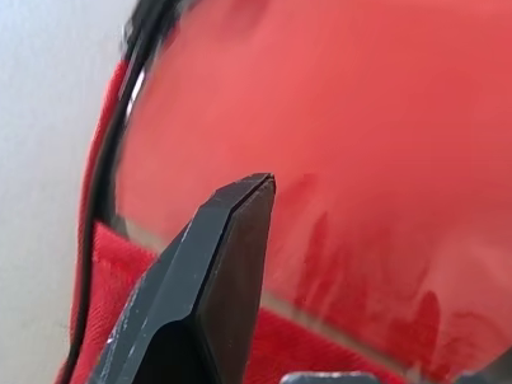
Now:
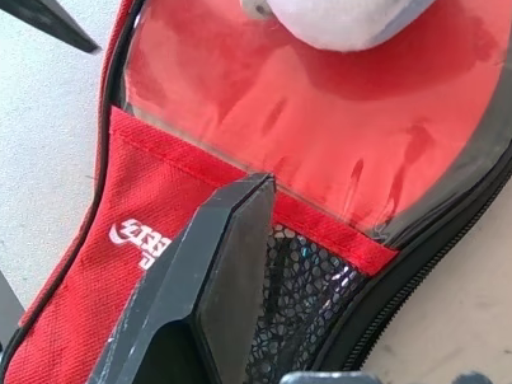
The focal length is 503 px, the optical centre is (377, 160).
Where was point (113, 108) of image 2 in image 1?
[98, 226]
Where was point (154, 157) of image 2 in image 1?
hidden
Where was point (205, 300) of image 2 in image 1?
on the gripper
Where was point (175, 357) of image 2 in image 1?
on the gripper
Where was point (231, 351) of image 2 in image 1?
on the gripper
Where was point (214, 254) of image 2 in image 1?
on the gripper
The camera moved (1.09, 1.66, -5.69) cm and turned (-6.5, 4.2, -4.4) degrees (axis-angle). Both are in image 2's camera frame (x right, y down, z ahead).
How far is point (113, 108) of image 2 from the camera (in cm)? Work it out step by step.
Match in image 1: (98, 226)
Lens distortion: small
Corrected for the turn = (98, 226) rotated by (6.5, -4.2, 4.4) degrees = (47, 146)
Parallax in x = 47 − 113 = -66 px
Pixels from centre = 47 − 377 = -330 px
Depth = (focal length × move right − pixels from centre × move ahead) / parallax = (503 × 1.09 − (-330) × (-5.69)) / (-66) = (548.27 − 1877.7) / (-66) = -1329.43 / (-66) = 20.1 cm
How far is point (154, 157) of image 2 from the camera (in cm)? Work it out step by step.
Match in image 1: hidden, so can't triangulate
Depth by eye ≈ 19.5 cm
